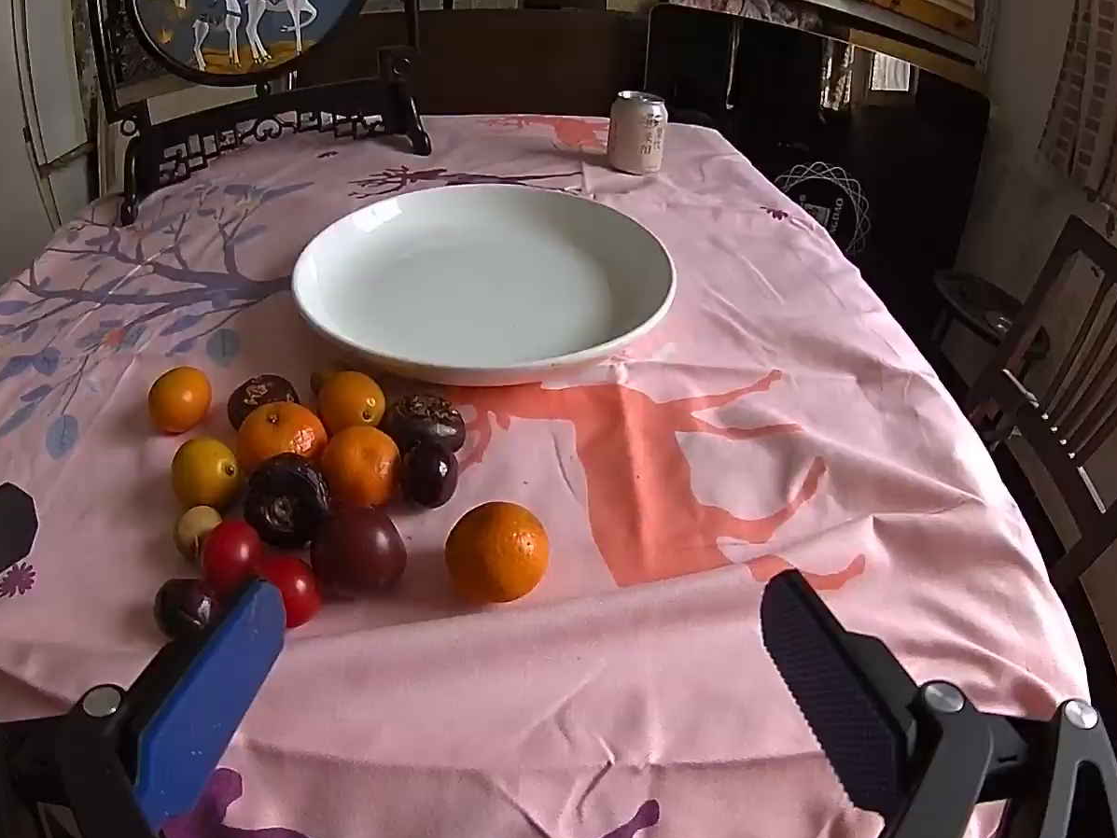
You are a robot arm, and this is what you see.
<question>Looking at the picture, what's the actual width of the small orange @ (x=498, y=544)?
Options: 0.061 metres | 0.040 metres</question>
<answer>0.040 metres</answer>
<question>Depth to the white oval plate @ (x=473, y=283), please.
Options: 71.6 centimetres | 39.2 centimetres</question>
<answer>39.2 centimetres</answer>
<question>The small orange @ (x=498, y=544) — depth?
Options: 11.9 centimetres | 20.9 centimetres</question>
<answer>20.9 centimetres</answer>
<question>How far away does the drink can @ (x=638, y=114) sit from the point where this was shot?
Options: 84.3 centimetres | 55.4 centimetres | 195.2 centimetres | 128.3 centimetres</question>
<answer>55.4 centimetres</answer>
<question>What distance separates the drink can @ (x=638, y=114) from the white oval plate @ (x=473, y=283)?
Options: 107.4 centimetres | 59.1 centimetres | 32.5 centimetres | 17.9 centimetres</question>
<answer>32.5 centimetres</answer>
